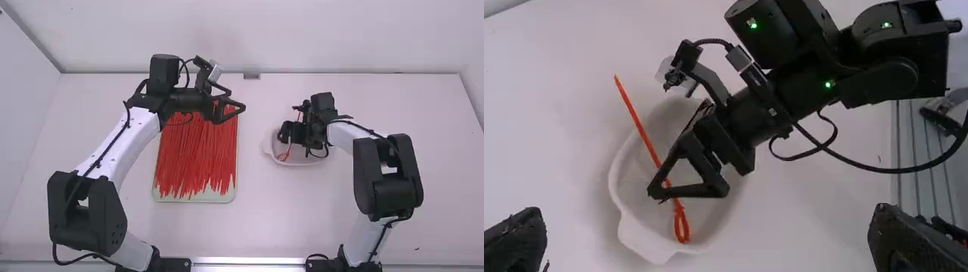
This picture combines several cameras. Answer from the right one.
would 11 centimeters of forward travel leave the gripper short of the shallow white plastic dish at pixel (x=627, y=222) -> Yes.
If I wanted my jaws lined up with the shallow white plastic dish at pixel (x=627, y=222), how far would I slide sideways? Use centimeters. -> Around 7.7 centimeters to the left.
